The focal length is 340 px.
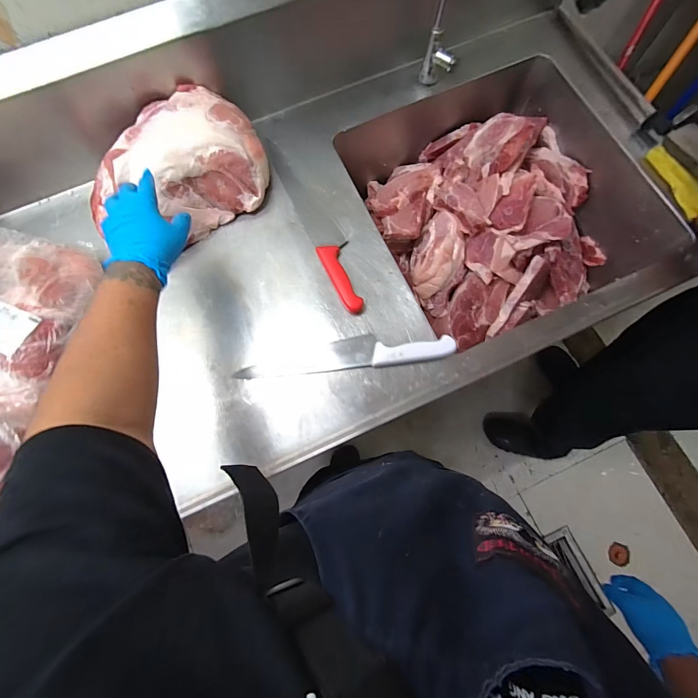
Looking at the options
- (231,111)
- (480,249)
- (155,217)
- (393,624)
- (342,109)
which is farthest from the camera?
(480,249)

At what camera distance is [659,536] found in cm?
127.5

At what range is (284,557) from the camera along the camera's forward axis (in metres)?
0.23

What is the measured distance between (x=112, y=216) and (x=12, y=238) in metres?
0.27

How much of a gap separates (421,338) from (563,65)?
0.67 meters

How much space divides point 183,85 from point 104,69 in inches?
4.88

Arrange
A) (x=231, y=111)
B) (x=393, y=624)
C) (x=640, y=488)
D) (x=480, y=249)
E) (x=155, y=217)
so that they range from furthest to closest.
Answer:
(x=640, y=488), (x=480, y=249), (x=231, y=111), (x=155, y=217), (x=393, y=624)

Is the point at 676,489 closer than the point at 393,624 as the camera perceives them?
No

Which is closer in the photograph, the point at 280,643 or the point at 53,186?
the point at 280,643

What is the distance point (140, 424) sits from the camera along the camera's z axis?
0.34 meters

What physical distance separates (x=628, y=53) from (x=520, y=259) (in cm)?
62.5

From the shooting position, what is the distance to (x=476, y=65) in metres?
0.71

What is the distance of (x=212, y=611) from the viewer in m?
0.17

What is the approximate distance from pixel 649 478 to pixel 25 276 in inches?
76.99

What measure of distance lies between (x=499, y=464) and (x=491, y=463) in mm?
29

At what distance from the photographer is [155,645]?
154 mm

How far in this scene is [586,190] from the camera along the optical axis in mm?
767

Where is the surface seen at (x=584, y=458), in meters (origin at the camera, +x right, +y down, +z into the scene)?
(0.924, 0.428, 1.332)

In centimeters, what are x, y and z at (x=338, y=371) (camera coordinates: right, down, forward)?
(-1.8, 3.7, 56.8)

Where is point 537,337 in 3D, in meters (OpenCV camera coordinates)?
(0.325, -0.020, 0.584)

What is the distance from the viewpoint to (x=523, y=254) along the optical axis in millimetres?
801

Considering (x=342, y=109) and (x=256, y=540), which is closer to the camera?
(x=256, y=540)

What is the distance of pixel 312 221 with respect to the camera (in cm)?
65.0
